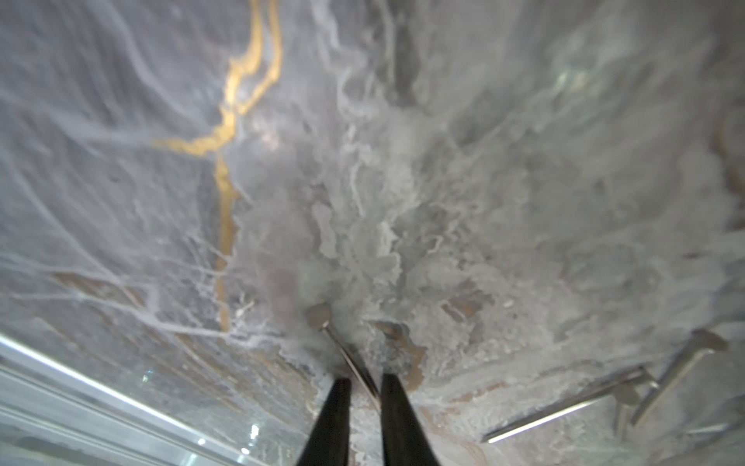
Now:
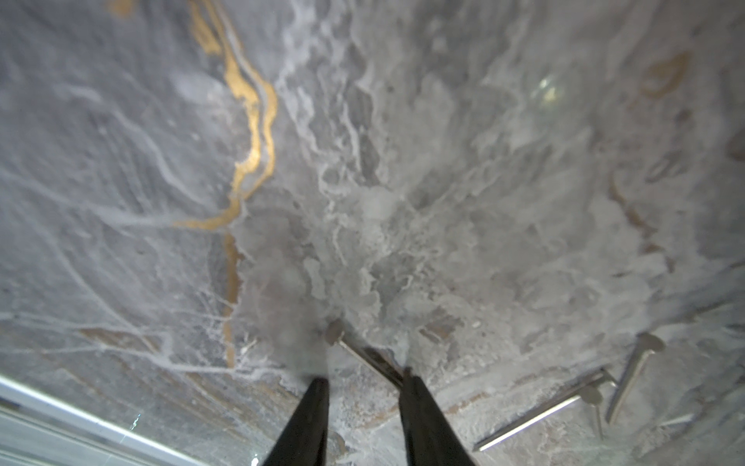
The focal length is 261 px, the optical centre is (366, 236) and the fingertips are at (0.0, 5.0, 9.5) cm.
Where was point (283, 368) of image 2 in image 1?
[283, 337]
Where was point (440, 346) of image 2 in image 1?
[463, 326]
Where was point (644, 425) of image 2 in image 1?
[670, 431]
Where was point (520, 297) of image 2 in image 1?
[566, 274]
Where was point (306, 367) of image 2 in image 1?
[309, 338]
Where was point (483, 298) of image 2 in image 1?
[522, 272]
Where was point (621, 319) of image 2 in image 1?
[679, 311]
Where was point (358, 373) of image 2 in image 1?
[367, 349]
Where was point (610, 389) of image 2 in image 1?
[647, 390]
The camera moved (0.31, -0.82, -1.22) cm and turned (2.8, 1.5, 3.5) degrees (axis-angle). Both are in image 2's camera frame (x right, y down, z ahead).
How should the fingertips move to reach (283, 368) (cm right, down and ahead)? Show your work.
Match in image 1: (283, 337)
Lens distortion: small, but non-square pixels can throw off triangulation
Depth by eye ≈ 8.8 cm
Right of the camera ≈ -2.8 cm
Down from the camera ≈ 4.2 cm
Offset = (right, down, depth) - fingertips = (-2.8, 4.2, 8.8) - (0.0, 5.0, 9.5) = (-2.8, -0.8, -0.7) cm
Between the fingers? maybe
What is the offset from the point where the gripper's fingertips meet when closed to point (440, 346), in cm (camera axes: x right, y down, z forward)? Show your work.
Match in image 1: (463, 326)
Lens distortion: small
With the camera's turn undone = (463, 326) rotated by (-2.8, -1.5, -3.5) degrees = (463, 334)
Disparity in x = 463 - 440 = 23 px
Pixels from centre = 463 - 366 = 97 px
Depth = (focal length · move right - pixels from centre · move ahead) / disparity = (261 · 0.31 - 97 · (-1.22)) / 23 = (80.91 - (-118.34)) / 23 = 199.25 / 23 = 8.7 cm
Right of the camera ≈ 2.4 cm
Down from the camera ≈ 3.4 cm
Offset = (right, down, depth) - fingertips = (2.4, 3.4, 8.7) - (0.0, 5.0, 9.5) = (2.4, -1.6, -0.8) cm
Between the fingers? no
